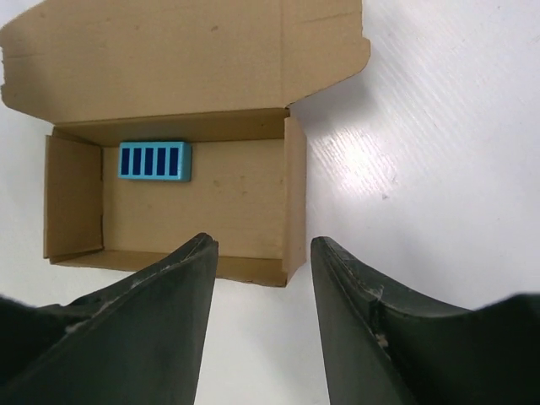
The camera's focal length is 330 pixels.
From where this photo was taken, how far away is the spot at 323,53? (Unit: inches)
7.0 inches
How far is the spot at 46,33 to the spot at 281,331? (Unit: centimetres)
27.0 centimetres
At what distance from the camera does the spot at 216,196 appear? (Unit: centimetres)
25.8 centimetres
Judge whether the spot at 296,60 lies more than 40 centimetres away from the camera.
nope
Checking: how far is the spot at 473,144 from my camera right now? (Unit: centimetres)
21.1 centimetres
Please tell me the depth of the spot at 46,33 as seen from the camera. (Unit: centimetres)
23.1 centimetres
